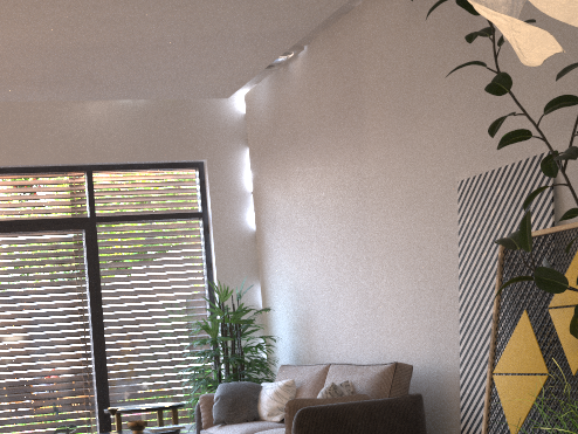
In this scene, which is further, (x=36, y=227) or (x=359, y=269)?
(x=36, y=227)

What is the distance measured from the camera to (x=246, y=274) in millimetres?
10023

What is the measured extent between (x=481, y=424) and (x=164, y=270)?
14.5ft

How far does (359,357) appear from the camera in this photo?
8.08 m

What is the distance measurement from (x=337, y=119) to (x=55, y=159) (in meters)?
2.81

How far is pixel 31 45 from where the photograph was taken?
753cm

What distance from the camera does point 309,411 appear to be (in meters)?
6.49

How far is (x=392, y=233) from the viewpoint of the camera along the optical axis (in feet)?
24.7

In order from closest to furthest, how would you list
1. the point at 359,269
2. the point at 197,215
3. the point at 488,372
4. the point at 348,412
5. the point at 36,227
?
the point at 488,372 < the point at 348,412 < the point at 359,269 < the point at 36,227 < the point at 197,215

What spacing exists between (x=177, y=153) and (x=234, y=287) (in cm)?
140

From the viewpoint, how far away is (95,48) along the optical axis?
7.80m

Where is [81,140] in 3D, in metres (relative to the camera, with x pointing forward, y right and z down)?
(9.61, -1.94, -0.72)

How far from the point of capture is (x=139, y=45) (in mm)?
7836

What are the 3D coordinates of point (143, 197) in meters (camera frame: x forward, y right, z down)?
(9.93, -1.40, -0.19)

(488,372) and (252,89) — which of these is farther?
(252,89)

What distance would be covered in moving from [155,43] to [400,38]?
6.06 ft

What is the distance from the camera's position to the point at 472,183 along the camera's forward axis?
6.52 metres

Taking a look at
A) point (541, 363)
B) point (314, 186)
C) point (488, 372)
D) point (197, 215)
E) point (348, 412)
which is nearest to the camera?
point (541, 363)

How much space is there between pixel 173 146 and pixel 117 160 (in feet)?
1.89

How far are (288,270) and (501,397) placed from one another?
12.4 ft

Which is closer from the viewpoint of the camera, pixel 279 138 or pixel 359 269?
pixel 359 269

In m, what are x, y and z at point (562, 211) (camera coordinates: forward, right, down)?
(5.74, 1.45, -0.03)

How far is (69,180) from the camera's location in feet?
31.8
